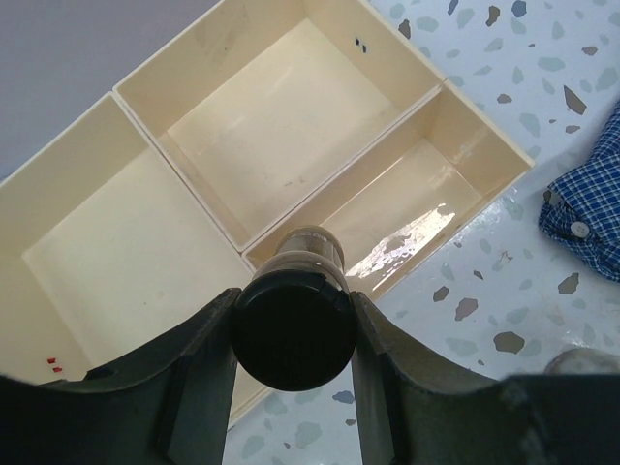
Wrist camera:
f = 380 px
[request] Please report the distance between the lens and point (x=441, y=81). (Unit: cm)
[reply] 23.0cm.
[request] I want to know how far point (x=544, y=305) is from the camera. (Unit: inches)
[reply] 10.8in.
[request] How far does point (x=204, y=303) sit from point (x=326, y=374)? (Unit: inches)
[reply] 8.0in.
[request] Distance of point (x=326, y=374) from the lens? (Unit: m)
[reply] 0.115m.
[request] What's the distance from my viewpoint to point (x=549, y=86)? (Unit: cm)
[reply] 29.9cm.
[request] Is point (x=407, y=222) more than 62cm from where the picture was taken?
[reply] No.
